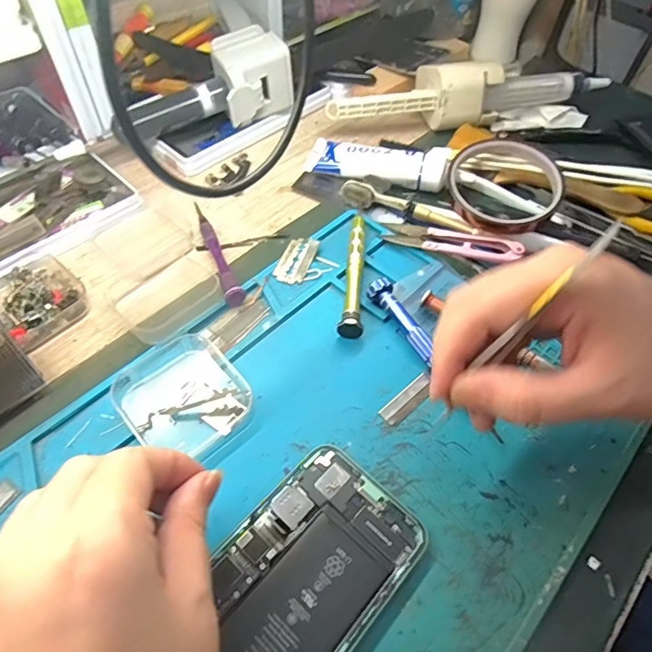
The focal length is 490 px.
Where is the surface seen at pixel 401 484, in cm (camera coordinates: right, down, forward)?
(4.0, 8.4, 25.9)

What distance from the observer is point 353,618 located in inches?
8.55

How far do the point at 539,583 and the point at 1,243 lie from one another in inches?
15.39

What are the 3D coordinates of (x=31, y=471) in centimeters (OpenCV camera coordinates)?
(-15.3, 7.5, 25.2)

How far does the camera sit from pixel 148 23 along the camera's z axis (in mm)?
478

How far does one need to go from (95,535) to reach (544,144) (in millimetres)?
465

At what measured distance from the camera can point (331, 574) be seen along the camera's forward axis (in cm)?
22.7

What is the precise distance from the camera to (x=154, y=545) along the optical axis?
5.99 inches

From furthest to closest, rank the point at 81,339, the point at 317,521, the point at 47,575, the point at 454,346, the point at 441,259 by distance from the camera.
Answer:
the point at 441,259 > the point at 81,339 > the point at 317,521 > the point at 454,346 > the point at 47,575

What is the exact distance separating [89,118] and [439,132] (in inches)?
12.12

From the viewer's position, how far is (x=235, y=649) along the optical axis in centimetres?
20.6

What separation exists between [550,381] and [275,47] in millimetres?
350

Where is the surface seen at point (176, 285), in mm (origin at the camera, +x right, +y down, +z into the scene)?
(-104, -28, 339)

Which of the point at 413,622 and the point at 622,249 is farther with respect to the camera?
the point at 622,249

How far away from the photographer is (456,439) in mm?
275

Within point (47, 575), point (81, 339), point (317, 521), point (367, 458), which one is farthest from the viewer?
point (81, 339)

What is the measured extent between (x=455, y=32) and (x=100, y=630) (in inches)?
23.78

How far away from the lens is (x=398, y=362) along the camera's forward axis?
302mm

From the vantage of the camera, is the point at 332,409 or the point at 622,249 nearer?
the point at 332,409

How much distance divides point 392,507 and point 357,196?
23.5 centimetres

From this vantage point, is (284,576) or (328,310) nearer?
(284,576)

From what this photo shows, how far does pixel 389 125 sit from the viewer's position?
47.0 cm

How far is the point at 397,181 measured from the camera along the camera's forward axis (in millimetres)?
391
